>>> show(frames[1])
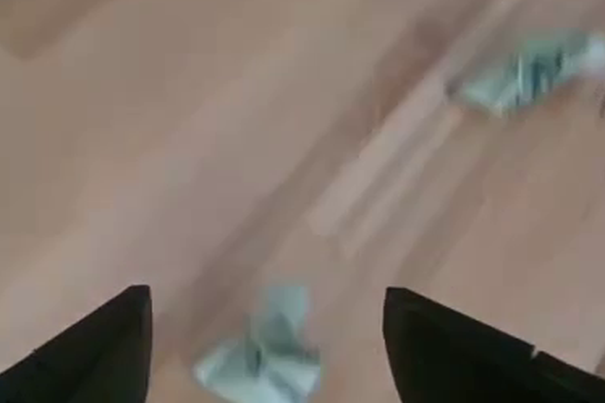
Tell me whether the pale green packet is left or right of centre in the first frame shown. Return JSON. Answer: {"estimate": "right"}
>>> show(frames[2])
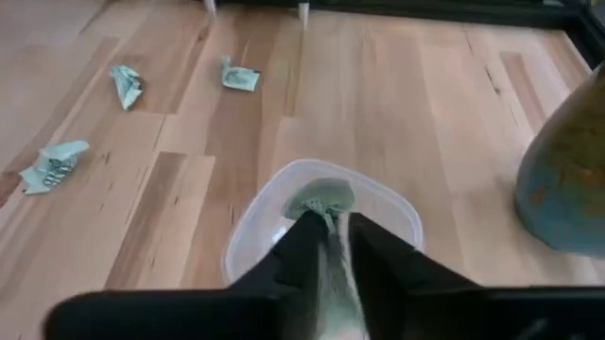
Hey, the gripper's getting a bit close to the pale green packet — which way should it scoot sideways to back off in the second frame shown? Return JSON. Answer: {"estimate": "right"}
